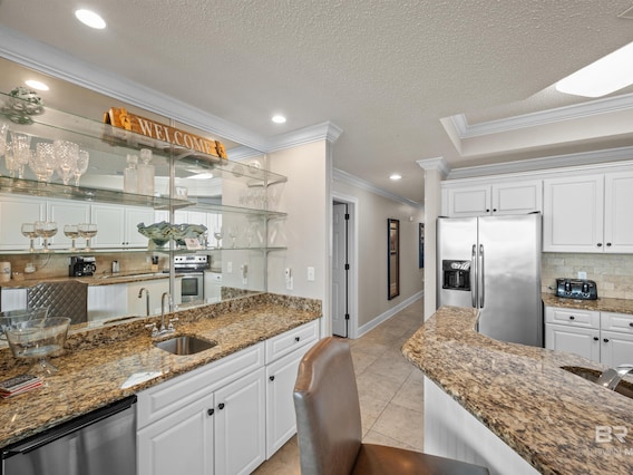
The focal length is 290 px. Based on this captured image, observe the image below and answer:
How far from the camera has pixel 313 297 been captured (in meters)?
2.53

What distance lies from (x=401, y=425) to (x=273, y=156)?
2666mm

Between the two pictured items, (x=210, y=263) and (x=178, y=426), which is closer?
(x=178, y=426)

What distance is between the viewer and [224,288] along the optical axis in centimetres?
247

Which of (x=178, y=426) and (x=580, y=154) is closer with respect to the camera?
(x=178, y=426)

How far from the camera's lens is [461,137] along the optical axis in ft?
10.7

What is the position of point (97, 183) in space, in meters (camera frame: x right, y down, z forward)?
(-1.30, -0.32, 1.68)

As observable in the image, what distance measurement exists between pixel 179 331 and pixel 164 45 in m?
1.70

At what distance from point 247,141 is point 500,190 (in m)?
2.84

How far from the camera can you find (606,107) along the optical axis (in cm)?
261

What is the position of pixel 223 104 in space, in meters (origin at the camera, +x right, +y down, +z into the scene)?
(-0.69, -0.98, 2.10)

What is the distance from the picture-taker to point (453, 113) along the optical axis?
223 cm

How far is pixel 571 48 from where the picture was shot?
1.48m

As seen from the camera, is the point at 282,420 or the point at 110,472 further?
the point at 282,420

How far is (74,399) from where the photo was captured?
1.07 meters

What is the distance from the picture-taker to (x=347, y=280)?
4514mm

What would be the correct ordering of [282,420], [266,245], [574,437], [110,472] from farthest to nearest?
1. [266,245]
2. [282,420]
3. [110,472]
4. [574,437]

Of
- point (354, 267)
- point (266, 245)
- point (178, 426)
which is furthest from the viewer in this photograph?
point (354, 267)

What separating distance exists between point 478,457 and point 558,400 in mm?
425

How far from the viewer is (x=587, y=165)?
115 inches

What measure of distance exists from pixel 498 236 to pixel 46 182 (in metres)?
3.61

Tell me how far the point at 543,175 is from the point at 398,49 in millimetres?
2585

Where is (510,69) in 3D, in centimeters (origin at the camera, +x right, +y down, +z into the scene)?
(112, -97, 167)
